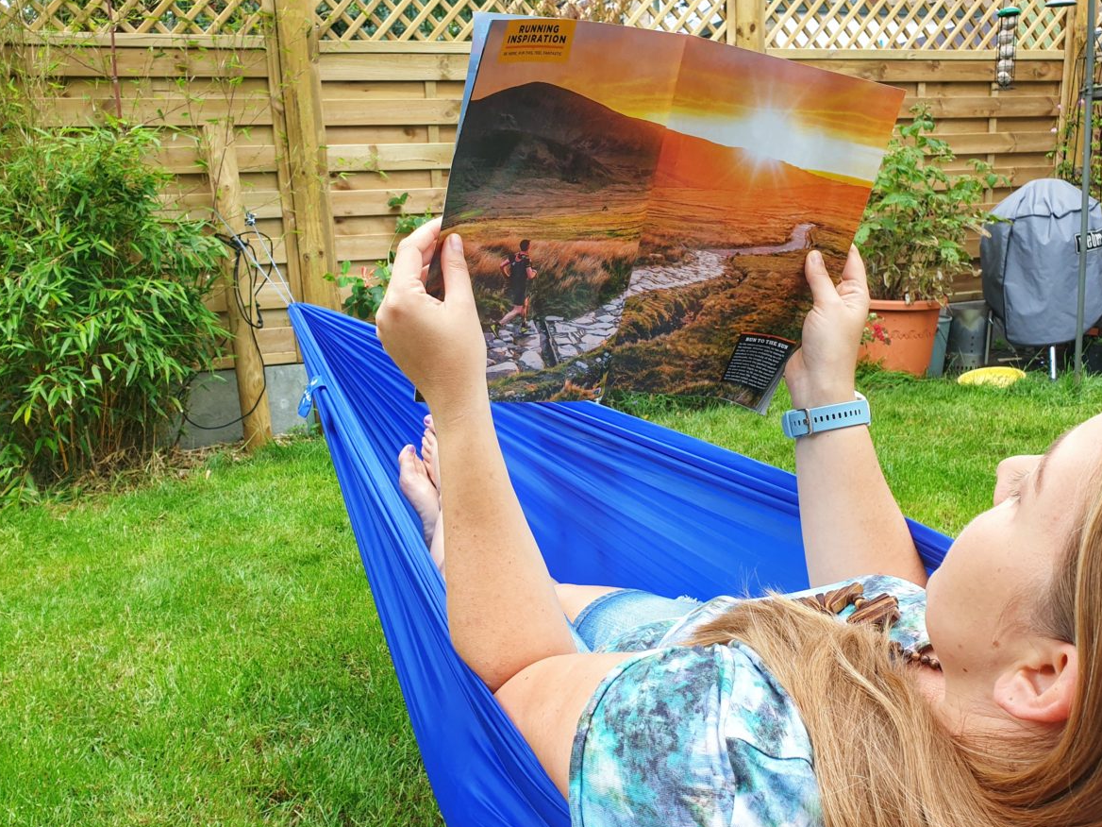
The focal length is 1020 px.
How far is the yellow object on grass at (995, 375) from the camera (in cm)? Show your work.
Edges: (957, 377), (1025, 377)
Real size ≈ 27.4 cm
Apparent size = 1025 - 957 = 68 px
Distance from the camera = focal length × real size / apparent size = 1020 × 27.4 / 68 = 411.0 cm
